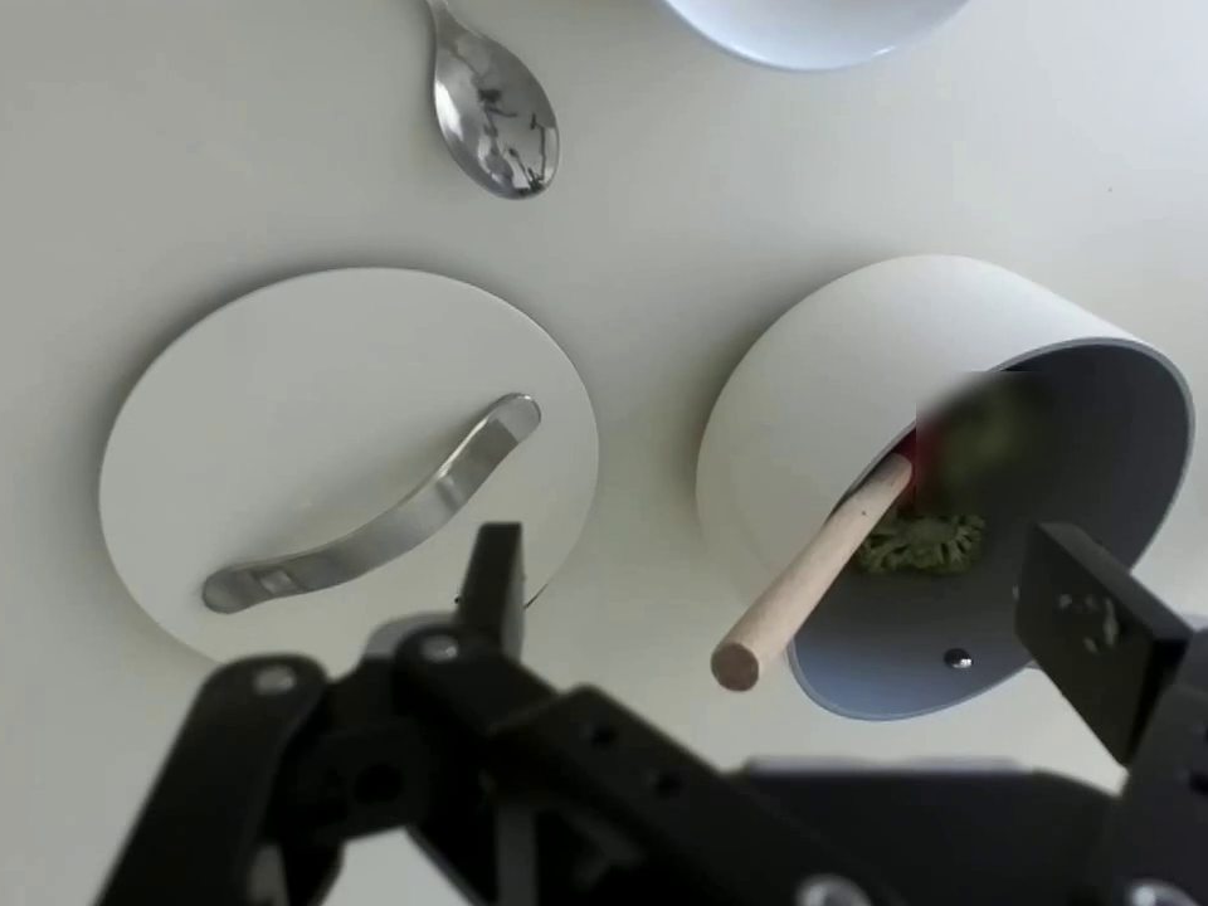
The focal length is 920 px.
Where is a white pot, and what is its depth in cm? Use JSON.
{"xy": [933, 318], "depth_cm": 36.3}
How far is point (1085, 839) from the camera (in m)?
0.085
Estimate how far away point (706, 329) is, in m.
0.423
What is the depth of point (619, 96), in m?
0.349
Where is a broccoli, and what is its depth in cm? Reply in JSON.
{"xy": [921, 542], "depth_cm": 49.4}
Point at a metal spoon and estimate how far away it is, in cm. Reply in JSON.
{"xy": [496, 115], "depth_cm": 30.9}
